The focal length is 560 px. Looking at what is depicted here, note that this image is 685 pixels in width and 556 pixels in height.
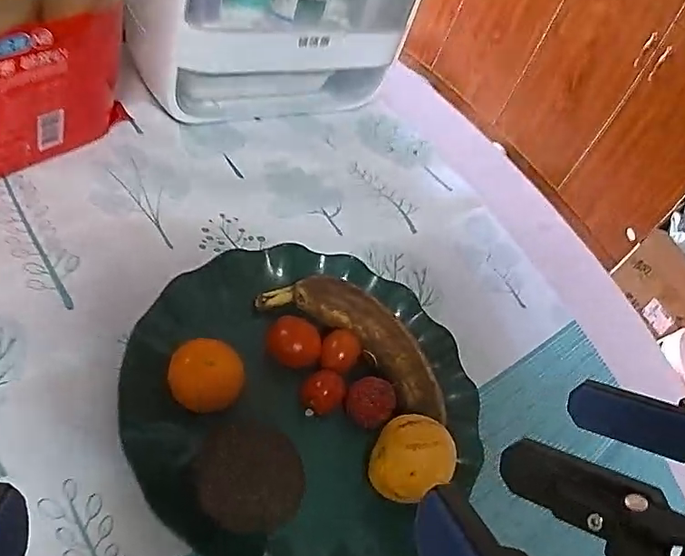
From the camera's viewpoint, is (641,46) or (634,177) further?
(634,177)

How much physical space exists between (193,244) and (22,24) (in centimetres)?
20.9

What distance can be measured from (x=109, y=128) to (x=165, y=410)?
286 millimetres

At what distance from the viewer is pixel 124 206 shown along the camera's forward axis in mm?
416

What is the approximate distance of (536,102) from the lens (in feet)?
6.123

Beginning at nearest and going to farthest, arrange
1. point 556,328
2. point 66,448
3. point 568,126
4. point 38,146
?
point 66,448
point 38,146
point 556,328
point 568,126

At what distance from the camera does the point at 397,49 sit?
0.537m

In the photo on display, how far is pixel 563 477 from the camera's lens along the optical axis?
0.485 ft

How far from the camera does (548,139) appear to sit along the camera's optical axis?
1.892 metres

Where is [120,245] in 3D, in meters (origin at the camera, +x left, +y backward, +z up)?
(0.164, -0.392, 0.026)

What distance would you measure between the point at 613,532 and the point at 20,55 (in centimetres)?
40.7

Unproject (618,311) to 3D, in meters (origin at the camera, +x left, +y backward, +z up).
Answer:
(-0.306, -0.559, -0.027)

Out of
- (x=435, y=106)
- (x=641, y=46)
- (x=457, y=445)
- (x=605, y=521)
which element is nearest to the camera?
(x=605, y=521)

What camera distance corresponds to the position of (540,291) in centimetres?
52.4

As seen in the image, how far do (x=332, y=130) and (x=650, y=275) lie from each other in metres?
1.376

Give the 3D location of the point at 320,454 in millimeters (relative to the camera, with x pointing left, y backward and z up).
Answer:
(12, -340, -111)

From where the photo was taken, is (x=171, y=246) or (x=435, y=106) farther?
(x=435, y=106)

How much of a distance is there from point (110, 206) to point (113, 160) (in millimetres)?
55

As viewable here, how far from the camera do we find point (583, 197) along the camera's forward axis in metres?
1.865

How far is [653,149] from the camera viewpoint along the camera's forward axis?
1579mm

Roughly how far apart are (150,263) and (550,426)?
0.344 metres

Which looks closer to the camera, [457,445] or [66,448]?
[66,448]

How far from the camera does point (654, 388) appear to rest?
20.17 inches
